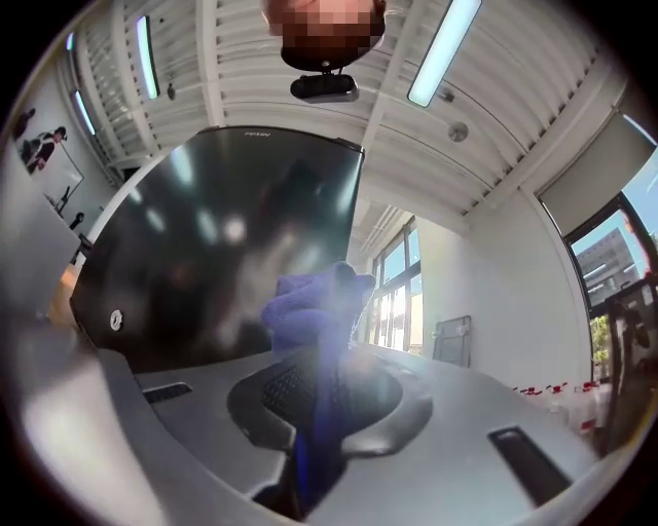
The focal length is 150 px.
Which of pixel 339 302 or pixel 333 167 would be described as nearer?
pixel 339 302

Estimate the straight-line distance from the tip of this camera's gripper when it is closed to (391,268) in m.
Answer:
5.623

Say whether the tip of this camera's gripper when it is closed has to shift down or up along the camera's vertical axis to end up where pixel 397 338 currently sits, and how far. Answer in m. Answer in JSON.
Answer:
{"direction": "down", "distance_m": 1.838}

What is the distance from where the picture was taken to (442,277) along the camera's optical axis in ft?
8.067

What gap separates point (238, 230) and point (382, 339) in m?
4.992

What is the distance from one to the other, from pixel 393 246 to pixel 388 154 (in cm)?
438.5

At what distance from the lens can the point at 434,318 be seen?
7.814 feet

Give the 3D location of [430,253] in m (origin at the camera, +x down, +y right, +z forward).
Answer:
(-0.259, 2.009, 2.953)

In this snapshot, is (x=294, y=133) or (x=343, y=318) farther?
(x=294, y=133)

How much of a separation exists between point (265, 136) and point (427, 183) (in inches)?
92.94

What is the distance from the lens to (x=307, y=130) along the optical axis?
1546 millimetres

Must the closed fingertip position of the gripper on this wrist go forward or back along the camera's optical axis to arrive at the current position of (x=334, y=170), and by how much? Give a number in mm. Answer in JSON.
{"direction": "forward", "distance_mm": 135}

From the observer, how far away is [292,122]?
4.802 feet

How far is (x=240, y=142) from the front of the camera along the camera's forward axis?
0.217 m

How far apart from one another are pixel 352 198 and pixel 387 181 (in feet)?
6.981

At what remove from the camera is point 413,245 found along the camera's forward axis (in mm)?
4256

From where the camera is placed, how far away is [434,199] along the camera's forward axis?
2.050 meters

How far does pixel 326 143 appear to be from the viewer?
25.1cm

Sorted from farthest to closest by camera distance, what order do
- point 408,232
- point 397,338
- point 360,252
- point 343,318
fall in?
point 360,252 > point 408,232 > point 397,338 > point 343,318

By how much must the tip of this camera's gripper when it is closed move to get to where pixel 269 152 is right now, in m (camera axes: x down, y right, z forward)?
(-0.249, -0.104, 0.117)

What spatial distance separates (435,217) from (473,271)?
992 millimetres

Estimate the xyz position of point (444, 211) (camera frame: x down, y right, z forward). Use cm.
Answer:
(-85.2, 172.4, 206.1)

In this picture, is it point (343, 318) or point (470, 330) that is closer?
point (343, 318)

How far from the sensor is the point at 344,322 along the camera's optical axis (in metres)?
0.093

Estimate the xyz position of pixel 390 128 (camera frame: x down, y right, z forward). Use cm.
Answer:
(-154.5, 63.2, 136.6)

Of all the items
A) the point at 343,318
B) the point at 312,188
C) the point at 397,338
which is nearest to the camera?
the point at 343,318

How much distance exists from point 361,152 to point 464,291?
2.599 meters
